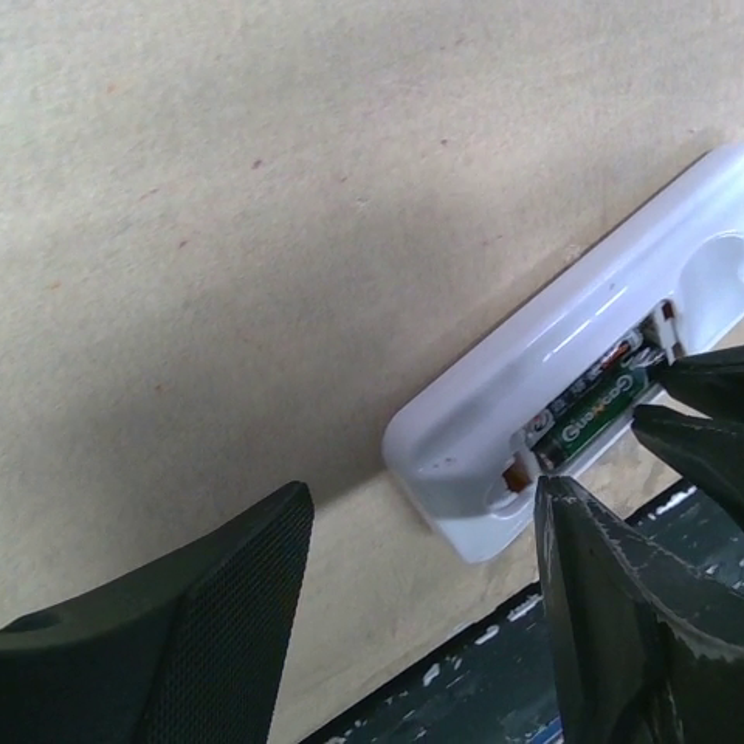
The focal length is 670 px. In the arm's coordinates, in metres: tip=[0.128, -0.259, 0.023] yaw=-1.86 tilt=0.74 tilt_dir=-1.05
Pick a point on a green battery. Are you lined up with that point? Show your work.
Green battery: pixel (619, 391)
Spot straight below the gripper: (427, 487)
Gap right in the image ≈ 0.052 m
Gap up in the image ≈ 0.014 m
Image right, in the arm's axes = (cos(yaw), sin(yaw)) = (cos(-1.86), sin(-1.86)) = (-0.285, -0.958)
Image up, in the arm's axes = (-sin(yaw), cos(yaw)) = (0.958, -0.285)
Move = gap right × image right + gap up × image up = 0.052 × (-0.285, -0.958) + 0.014 × (0.958, -0.285) = (-0.001, -0.054) m
Goal = tip + move = (0.128, -0.259) + (-0.001, -0.054) = (0.127, -0.313) m
Distance to move = √((-0.001)² + (-0.054)²) = 0.054 m
Lined up (within 0.02 m)? 0.054 ≥ 0.02, so no
